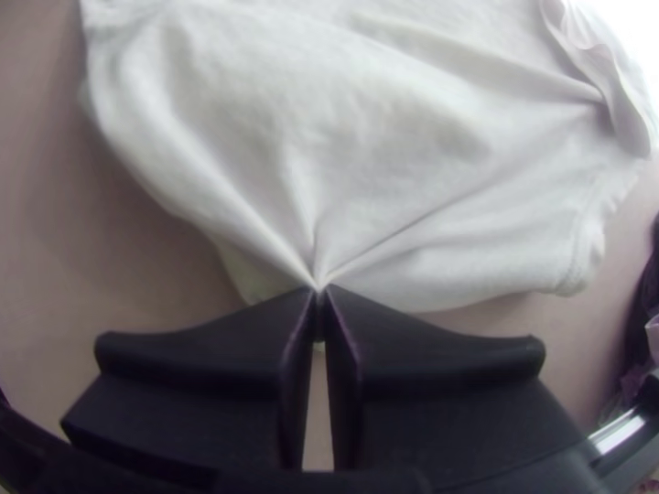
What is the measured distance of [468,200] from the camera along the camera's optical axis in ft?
0.422

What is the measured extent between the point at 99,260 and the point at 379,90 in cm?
15.1

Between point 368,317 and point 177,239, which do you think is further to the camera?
point 177,239

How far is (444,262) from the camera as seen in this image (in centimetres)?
12.3

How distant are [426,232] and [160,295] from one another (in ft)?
0.386

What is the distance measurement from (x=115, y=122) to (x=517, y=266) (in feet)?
0.627

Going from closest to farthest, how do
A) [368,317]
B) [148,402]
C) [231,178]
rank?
1. [148,402]
2. [368,317]
3. [231,178]

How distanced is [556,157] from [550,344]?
0.108 meters

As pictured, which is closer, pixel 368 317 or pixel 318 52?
pixel 368 317

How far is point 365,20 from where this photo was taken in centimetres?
13.1

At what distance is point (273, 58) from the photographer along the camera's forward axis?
11.4 cm

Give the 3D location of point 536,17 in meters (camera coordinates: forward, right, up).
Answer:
(0.147, 0.158, 0.163)

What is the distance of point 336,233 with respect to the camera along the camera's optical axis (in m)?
0.119

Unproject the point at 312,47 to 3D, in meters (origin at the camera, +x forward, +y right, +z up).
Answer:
(0.117, -0.007, 0.086)

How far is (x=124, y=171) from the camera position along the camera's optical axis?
0.400 feet

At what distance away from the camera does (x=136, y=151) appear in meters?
0.105

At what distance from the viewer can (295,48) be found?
11.5 cm

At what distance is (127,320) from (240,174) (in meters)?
0.089

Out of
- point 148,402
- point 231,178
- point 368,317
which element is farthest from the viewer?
point 231,178

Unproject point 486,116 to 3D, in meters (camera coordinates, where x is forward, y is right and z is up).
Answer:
(0.130, 0.077, 0.061)

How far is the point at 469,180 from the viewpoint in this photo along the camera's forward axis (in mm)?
127

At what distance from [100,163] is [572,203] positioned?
0.812 ft

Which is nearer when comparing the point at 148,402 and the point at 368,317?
the point at 148,402
